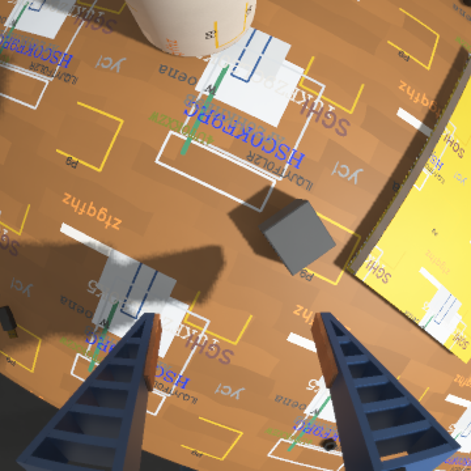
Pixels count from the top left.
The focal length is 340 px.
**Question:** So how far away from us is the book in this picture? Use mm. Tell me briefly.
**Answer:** Roughly 174 millimeters from the viewpoint.

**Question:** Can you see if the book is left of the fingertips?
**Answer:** No.

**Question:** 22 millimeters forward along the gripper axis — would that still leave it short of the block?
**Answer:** Yes.

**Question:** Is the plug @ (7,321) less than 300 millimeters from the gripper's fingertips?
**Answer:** Yes.

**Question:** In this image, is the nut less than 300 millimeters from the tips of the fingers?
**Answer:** Yes.

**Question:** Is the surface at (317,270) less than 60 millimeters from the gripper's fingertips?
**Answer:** No.

